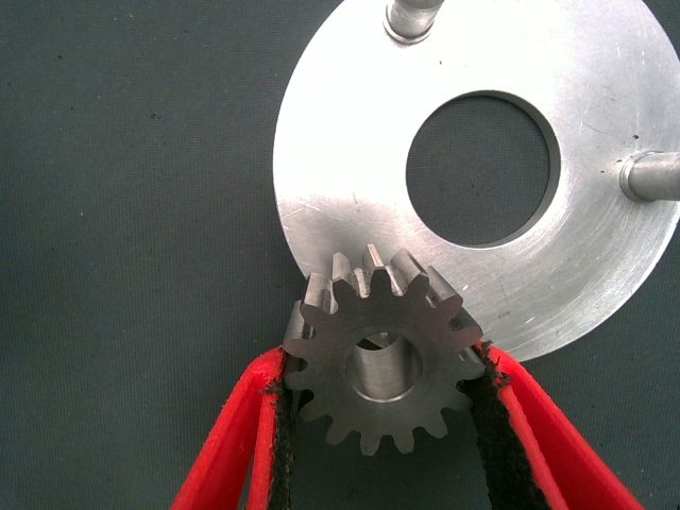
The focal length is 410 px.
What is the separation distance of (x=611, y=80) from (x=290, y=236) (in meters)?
0.113

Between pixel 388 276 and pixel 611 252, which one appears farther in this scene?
pixel 611 252

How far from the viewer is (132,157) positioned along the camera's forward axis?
0.458ft

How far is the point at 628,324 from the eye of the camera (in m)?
0.150

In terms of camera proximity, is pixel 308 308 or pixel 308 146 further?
pixel 308 146

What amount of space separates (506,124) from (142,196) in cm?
12.7

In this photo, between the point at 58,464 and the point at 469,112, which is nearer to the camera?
the point at 469,112

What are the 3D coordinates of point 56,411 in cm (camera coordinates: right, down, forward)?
(-11.1, 5.8, 15.8)

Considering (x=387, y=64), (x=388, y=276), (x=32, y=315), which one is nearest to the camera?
(x=388, y=276)

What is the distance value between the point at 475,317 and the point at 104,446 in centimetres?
15.2

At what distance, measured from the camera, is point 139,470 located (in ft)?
0.534

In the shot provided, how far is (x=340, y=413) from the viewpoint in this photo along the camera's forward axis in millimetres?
85

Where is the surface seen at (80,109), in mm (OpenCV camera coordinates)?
(-89, -52, 137)

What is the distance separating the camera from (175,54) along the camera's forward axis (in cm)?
13.3

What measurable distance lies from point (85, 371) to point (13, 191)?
0.229 feet

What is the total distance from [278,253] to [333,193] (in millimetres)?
29

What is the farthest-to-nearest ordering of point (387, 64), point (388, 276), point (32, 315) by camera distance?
1. point (32, 315)
2. point (387, 64)
3. point (388, 276)

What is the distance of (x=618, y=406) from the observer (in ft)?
0.515

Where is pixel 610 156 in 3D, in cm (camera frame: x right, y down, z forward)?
(8.7, -3.4, 13.1)

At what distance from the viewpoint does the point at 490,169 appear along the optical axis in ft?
0.460

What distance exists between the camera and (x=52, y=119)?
0.137 metres

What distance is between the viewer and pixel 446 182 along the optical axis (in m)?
0.141

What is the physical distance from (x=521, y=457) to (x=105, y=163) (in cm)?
14.9
